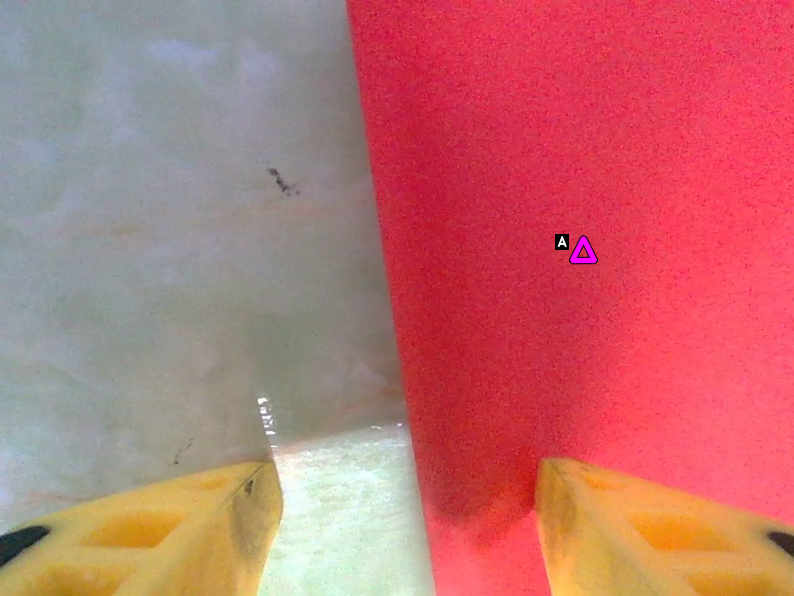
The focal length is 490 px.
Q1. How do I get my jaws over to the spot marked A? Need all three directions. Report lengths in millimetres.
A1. right: 31 mm / up: 39 mm / forward: 9 mm

